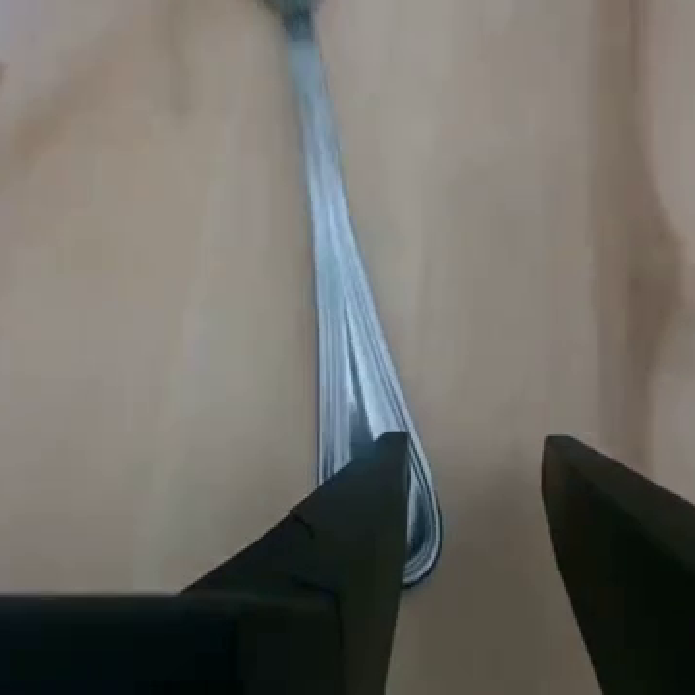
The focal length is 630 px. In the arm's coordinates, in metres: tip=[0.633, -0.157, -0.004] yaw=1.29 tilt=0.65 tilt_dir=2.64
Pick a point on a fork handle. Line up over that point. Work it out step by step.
Fork handle: at (354, 367)
Going straight down, the gripper lands at: (462, 463)
Gap right in the image ~ -0.021 m
Gap up in the image ~ 0.018 m
Image right, in the arm's axes = (cos(yaw), sin(yaw)) = (cos(1.29), sin(1.29)) = (0.277, 0.961)
Image up, in the arm's axes = (-sin(yaw), cos(yaw)) = (-0.961, 0.277)
Move = gap right * image right + gap up * image up = -0.021 * (0.277, 0.961) + 0.018 * (-0.961, 0.277) = (-0.023, -0.015) m
Goal = tip + move = (0.633, -0.157) + (-0.023, -0.015) = (0.610, -0.172) m
Distance to move = sqrt((-0.023)**2 + (-0.015)**2) = 0.027 m
Lined up to begin with (within 0.02 m)? 0.027 >= 0.02, so no
